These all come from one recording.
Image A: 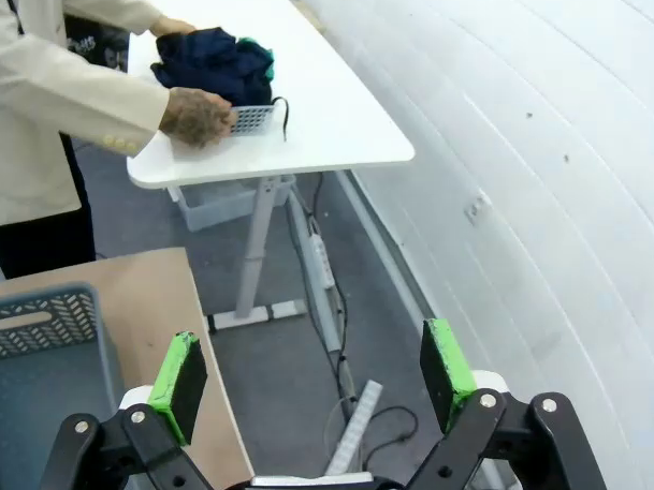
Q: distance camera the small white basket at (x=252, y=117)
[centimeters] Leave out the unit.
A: 72.2
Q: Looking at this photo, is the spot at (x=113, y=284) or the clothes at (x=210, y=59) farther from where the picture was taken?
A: clothes at (x=210, y=59)
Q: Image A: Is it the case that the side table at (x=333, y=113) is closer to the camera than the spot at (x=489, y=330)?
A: Yes.
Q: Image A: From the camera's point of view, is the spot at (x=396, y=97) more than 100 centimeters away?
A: Yes.
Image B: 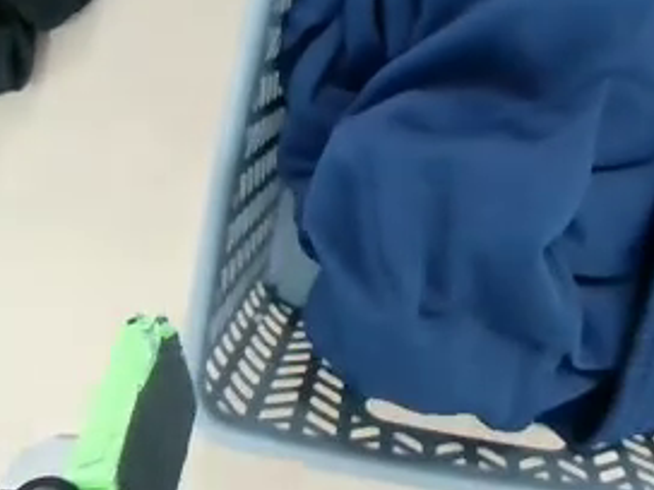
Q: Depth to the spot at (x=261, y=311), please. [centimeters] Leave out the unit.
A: 40.7
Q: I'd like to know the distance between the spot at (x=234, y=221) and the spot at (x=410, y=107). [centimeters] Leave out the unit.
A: 8.4
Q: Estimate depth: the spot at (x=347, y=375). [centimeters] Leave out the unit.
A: 26.8
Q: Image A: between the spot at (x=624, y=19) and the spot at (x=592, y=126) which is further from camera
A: spot at (x=592, y=126)
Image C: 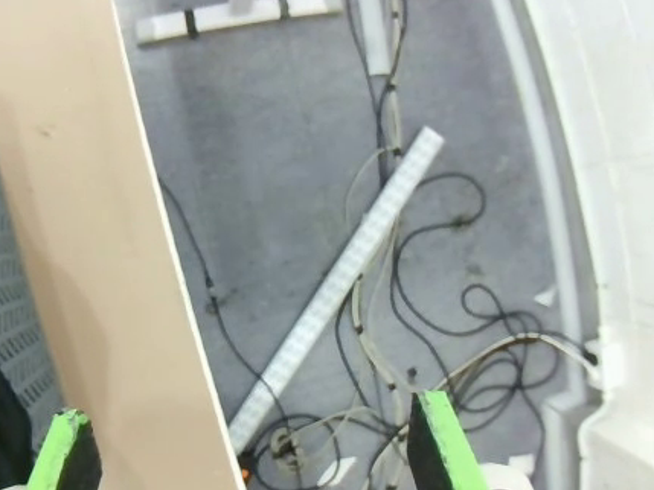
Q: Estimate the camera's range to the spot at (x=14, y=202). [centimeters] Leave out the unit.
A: 39.0
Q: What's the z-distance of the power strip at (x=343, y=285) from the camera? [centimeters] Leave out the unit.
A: 132.4
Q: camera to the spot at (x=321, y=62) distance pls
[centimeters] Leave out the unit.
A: 134.0
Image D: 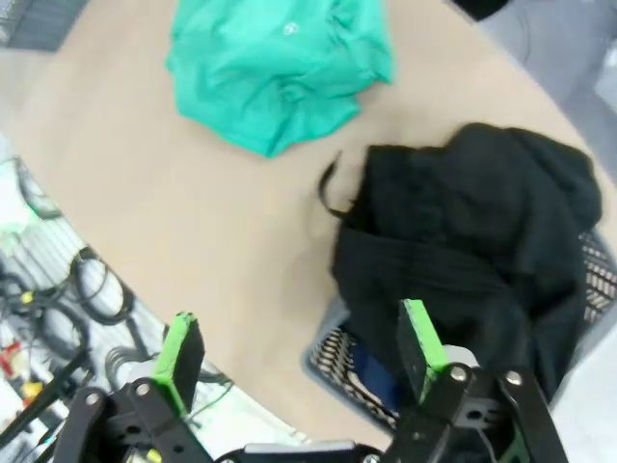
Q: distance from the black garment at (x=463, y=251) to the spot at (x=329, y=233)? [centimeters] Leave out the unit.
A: 19.5
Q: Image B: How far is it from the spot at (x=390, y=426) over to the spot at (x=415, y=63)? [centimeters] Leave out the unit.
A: 14.6
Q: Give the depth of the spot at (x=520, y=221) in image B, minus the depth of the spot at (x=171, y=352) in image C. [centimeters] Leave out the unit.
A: -18.1
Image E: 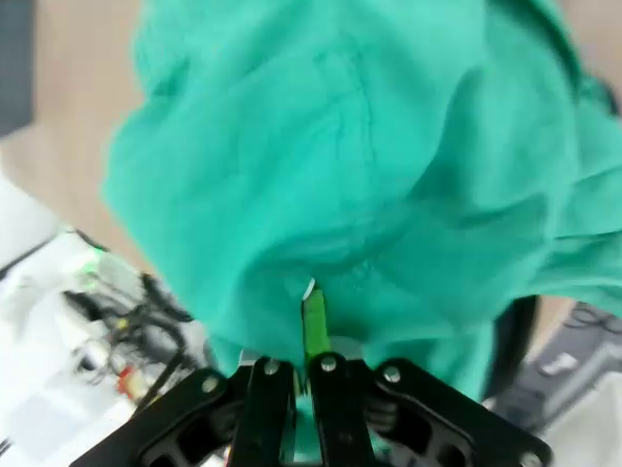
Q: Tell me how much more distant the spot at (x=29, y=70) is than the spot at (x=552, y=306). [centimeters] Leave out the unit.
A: 16.8
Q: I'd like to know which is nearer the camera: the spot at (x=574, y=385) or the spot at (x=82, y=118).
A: spot at (x=82, y=118)
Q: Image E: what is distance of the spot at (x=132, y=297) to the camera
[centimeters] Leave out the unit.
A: 95.6
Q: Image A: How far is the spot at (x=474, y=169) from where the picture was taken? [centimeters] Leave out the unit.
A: 127.9
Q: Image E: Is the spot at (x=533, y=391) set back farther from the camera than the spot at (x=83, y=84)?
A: Yes.
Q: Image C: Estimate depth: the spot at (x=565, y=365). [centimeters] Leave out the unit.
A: 148.9
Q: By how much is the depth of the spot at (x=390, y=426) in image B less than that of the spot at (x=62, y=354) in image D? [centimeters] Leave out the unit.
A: 40.0
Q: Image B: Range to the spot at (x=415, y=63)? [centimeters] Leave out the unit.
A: 28.2
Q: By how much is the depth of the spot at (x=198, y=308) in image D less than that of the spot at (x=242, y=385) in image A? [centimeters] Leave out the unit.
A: 81.9
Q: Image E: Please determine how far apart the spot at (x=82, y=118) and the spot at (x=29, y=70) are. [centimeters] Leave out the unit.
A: 19.0
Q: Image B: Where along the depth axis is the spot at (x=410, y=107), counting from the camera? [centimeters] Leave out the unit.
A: 26.6
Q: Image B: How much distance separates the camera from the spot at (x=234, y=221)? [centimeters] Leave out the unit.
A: 31.5
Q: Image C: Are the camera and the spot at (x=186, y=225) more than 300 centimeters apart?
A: No.
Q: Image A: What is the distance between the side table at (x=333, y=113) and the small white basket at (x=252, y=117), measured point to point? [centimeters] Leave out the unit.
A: 21.4
